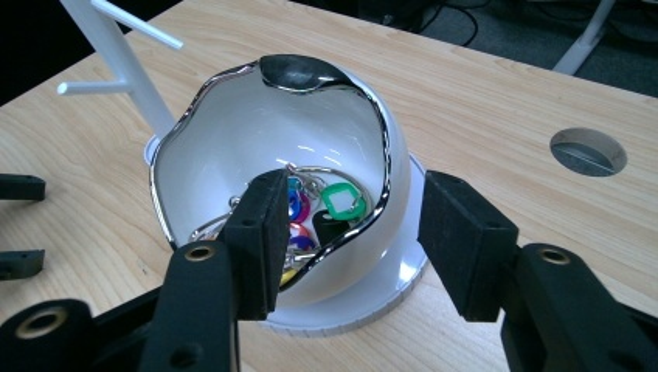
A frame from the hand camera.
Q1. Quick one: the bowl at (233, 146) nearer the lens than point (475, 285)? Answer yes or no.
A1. No.

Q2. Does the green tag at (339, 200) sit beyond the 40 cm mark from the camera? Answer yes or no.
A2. No.

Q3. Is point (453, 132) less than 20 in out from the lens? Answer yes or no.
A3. Yes.

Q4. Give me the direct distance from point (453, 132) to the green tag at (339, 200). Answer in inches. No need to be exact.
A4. 5 in.

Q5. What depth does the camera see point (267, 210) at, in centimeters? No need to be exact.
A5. 8 cm.

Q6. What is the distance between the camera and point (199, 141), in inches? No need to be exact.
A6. 8 in.

